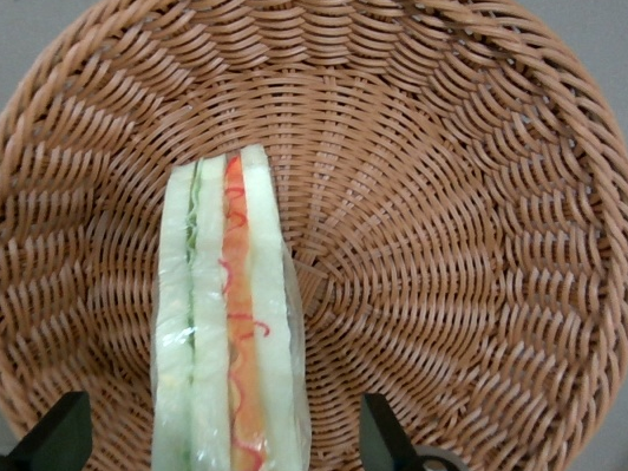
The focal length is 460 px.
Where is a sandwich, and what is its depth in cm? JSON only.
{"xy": [228, 354], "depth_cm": 15.3}
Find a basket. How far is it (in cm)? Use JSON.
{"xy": [449, 201], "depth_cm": 22.4}
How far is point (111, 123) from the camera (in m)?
0.212
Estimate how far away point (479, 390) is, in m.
0.239
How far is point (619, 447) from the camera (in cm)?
26.6
